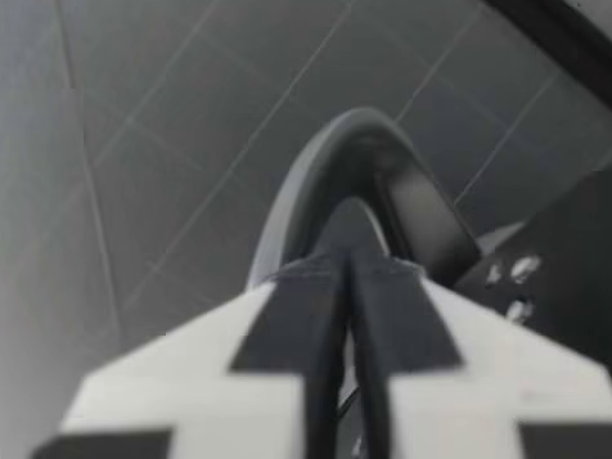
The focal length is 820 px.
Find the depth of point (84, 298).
14.6 in
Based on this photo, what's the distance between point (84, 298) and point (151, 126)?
3.2 in
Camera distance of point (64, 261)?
14.4 in
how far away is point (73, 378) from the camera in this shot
14.8 in
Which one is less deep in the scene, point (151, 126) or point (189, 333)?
point (189, 333)
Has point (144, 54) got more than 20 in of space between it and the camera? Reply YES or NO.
NO
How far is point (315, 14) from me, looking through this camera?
13.9 in
